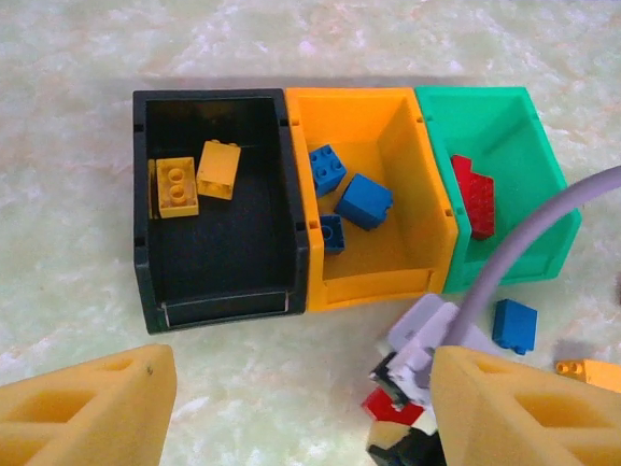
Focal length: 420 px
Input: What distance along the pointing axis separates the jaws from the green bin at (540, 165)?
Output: around 0.295 metres
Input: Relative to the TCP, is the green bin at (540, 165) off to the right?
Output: yes
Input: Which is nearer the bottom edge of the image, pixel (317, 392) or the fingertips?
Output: pixel (317, 392)
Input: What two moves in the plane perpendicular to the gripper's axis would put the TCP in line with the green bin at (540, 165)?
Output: 0.218 metres to the right / 0.083 metres down
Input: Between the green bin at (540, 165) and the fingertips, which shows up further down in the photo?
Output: the fingertips
